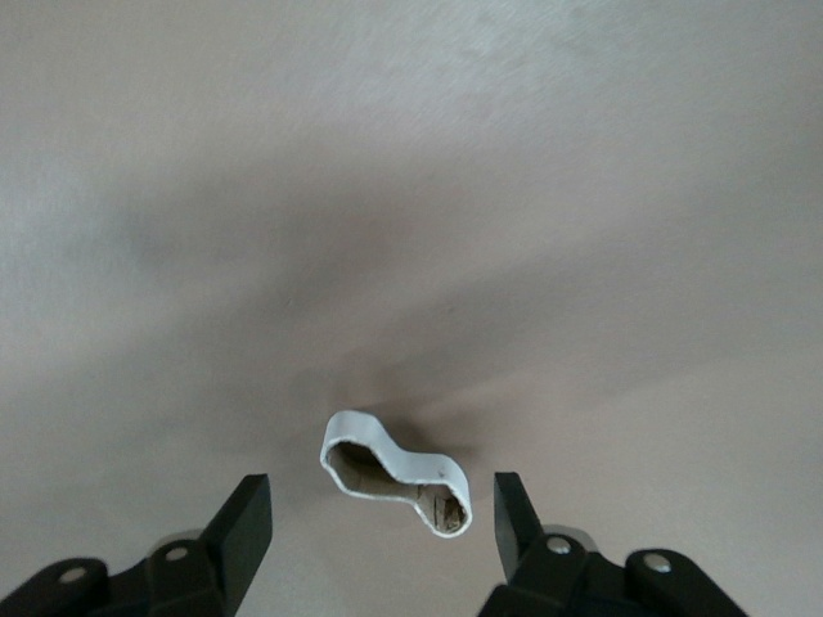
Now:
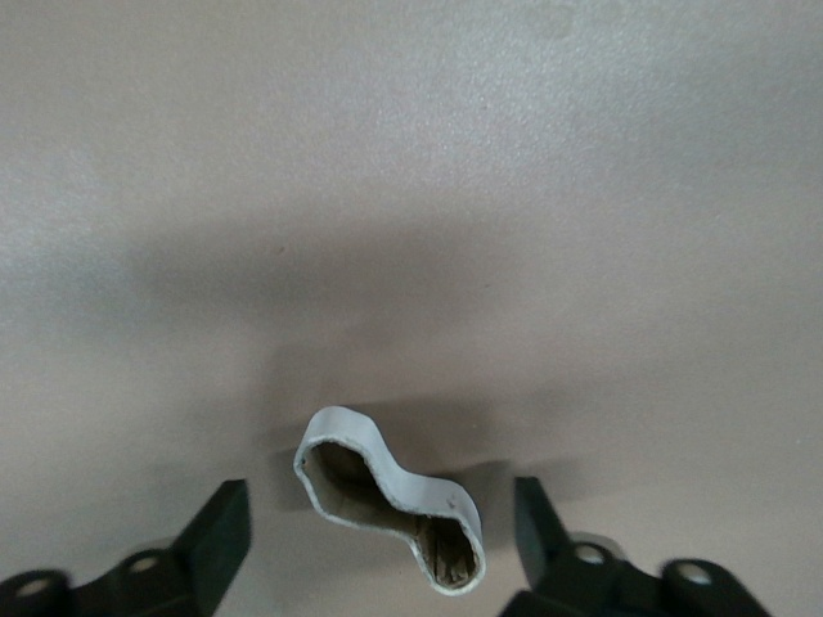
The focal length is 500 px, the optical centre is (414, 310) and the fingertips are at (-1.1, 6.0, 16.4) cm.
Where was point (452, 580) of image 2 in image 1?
[448, 527]
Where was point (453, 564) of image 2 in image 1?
[449, 515]
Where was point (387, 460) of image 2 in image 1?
[390, 446]
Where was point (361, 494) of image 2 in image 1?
[374, 471]
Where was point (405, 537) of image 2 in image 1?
[410, 501]
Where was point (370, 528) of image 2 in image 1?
[383, 498]
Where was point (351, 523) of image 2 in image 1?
[368, 496]
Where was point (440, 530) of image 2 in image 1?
[436, 491]
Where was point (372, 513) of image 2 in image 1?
[383, 485]
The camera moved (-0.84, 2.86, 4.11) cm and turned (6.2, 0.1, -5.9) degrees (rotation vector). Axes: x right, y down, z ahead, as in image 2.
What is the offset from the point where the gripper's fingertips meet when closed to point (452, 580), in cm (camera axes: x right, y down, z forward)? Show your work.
Same point in image 1: (448, 527)
Lens distortion: small
With the camera's turn undone = (448, 527) rotated by (-6.2, -0.1, 5.9) degrees = (422, 597)
Shift in x = 422 - 452 = -30 px
Pixels from centre = 422 - 414 = 8 px
Depth = (focal length * move right - pixels from centre * move ahead) / shift = (500 * (-0.84) - 8 * 4.11) / (-30) = (-420 - 32.88) / (-30) = -452.88 / (-30) = 15.1 cm
Right of the camera = (x - centre x) * depth / focal length = (452 - 414) * 15.1 / 500 = 1.1 cm
Down from the camera = (y - centre y) * depth / focal length = (580 - 310) * 15.1 / 500 = 8.2 cm
Offset = (right, down, depth) - fingertips = (1.1, 8.2, 15.1) - (-1.1, 6.0, 16.4) = (2.2, 2.2, -1.3) cm
If I closed now, would that point be between the fingertips? no
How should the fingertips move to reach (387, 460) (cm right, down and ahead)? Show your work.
Same point in image 1: (390, 446)
Lens distortion: small
With the camera's turn undone = (390, 446) rotated by (-6.2, -0.1, 5.9) degrees = (371, 503)
Shift in y = 503 - 460 = 43 px
Pixels from centre = 503 - 310 = 193 px
Depth = (focal length * move down - pixels from centre * move ahead) / shift = (500 * 2.86 - 193 * 4.11) / 43 = (1430 - 793.23) / 43 = 636.77 / 43 = 14.8 cm
Right of the camera = (x - centre x) * depth / focal length = (387 - 414) * 14.8 / 500 = -0.8 cm
Down from the camera = (y - centre y) * depth / focal length = (460 - 310) * 14.8 / 500 = 4.4 cm
Offset = (right, down, depth) - fingertips = (-0.8, 4.4, 14.8) - (-1.1, 6.0, 16.4) = (0.3, -1.6, -1.6) cm
If I closed now, would that point be between the fingertips? maybe
